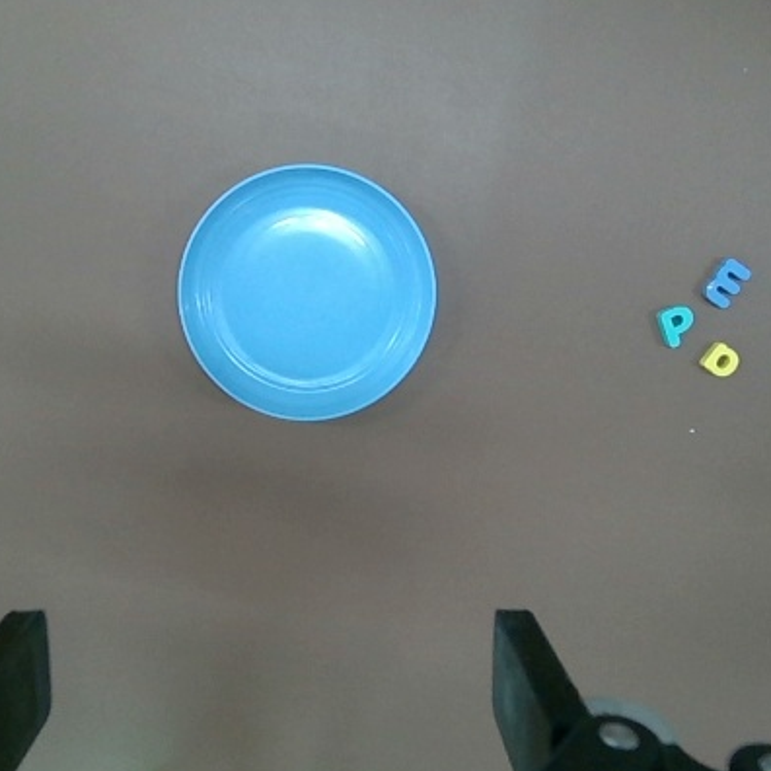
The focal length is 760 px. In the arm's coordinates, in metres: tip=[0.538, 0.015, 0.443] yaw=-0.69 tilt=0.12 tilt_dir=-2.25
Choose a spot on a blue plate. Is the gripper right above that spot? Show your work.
Blue plate: at (308, 275)
Going straight down, the gripper lands at: (307, 307)
Gap right in the image ≈ 0.001 m
Gap up in the image ≈ 0.025 m
Image right, in the arm's axes = (cos(yaw), sin(yaw)) = (cos(-0.69), sin(-0.69)) = (0.771, -0.637)
Image up, in the arm's axes = (-sin(yaw), cos(yaw)) = (0.637, 0.771)
Move = gap right · image right + gap up · image up = 0.001 · (0.771, -0.637) + 0.025 · (0.637, 0.771) = (0.017, 0.019) m
Target = tip + move = (0.538, 0.015) + (0.017, 0.019) = (0.555, 0.034) m
Length of the move = √(0.017² + 0.019²) = 0.025 m
Lined up (within 0.02 m)? 0.025 ≥ 0.02, so no
